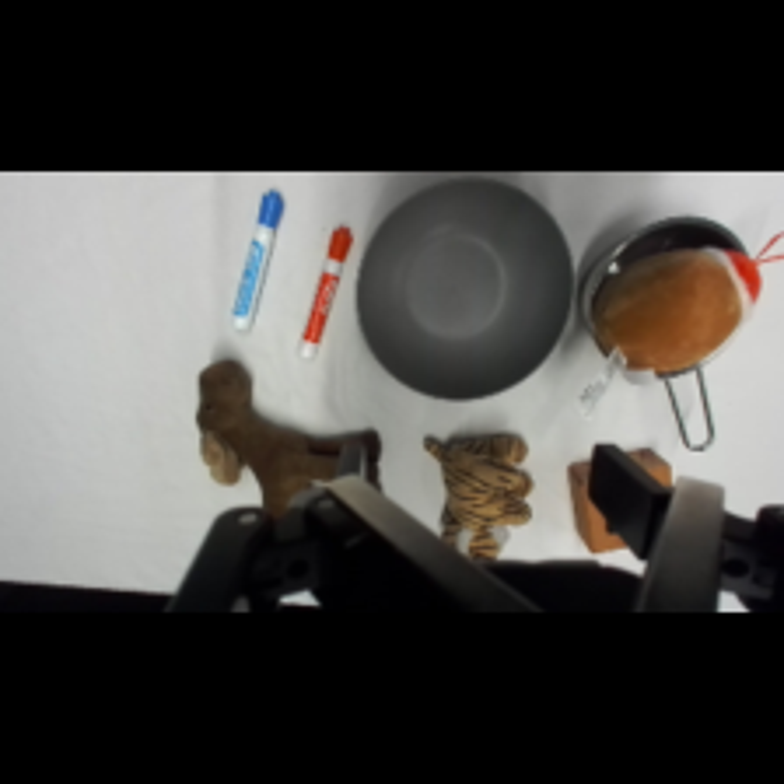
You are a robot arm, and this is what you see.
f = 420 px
* **real distance the grey bowl at (467, 285) to the orange ball at (680, 309):** 17.0 centimeters
* **distance the stripy plush toy at (477, 484) to the deer at (264, 446):** 20.5 centimeters
* **the grey bowl depth (from camera):** 39.5 centimeters
* **the grey bowl width (real):** 17.9 centimeters
